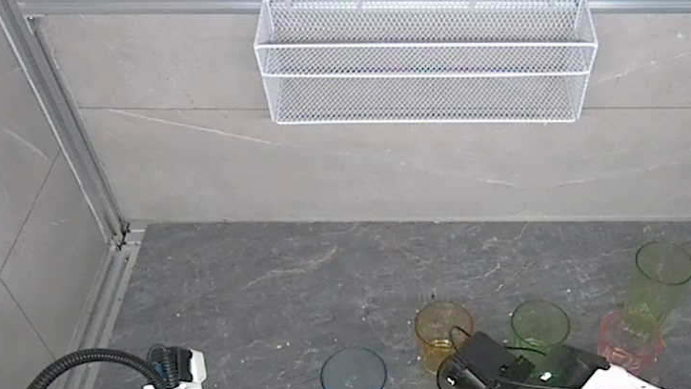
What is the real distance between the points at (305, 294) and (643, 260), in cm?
53.1
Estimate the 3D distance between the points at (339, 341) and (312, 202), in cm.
29.9
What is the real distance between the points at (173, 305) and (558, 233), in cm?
66.5
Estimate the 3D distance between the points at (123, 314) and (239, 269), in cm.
19.6
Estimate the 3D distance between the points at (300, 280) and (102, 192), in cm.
37.7
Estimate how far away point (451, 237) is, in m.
1.220
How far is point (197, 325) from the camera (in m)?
1.097
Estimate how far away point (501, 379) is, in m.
0.665
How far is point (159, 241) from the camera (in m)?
1.212
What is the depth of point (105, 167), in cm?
117.9
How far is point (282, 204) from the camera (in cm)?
125.0
